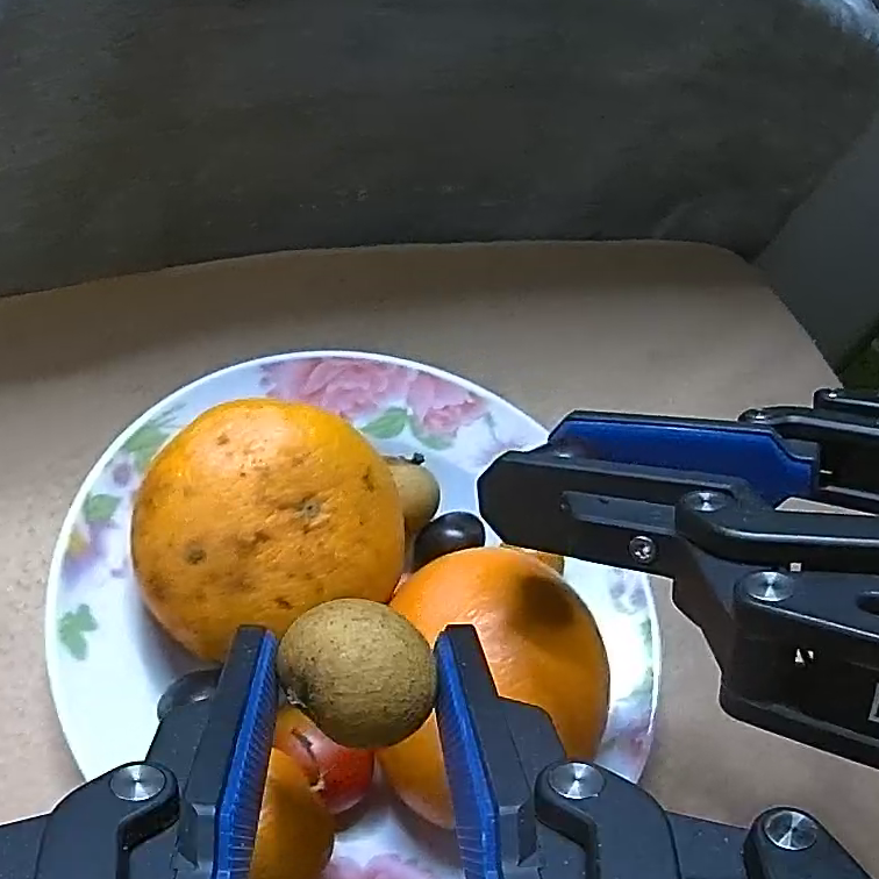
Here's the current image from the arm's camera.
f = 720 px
toward the small dark fruit at <457, 526>, the camera-relative depth direction for the small tan fruit at <354, 663>: farther
Considering only the image's vertical axis, the way the small tan fruit at <354, 663> lies from the small dark fruit at <457, 526> is down.
